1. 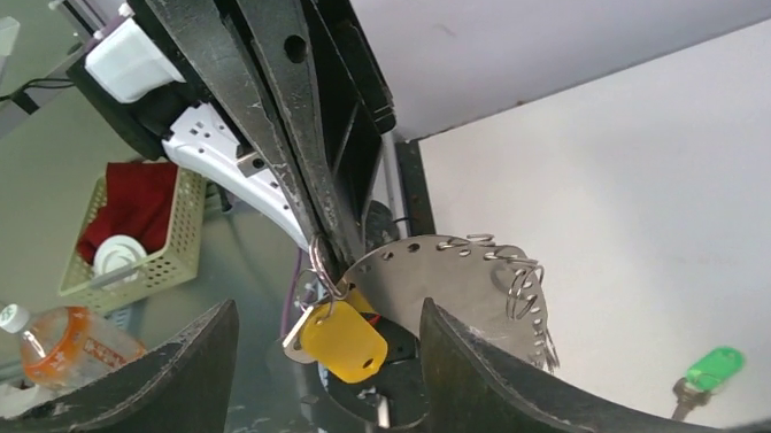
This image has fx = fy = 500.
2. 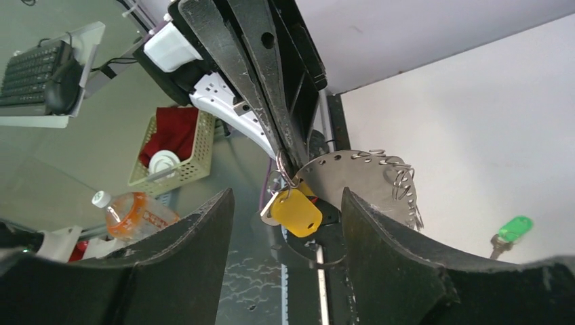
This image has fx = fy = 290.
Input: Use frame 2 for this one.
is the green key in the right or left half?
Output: right
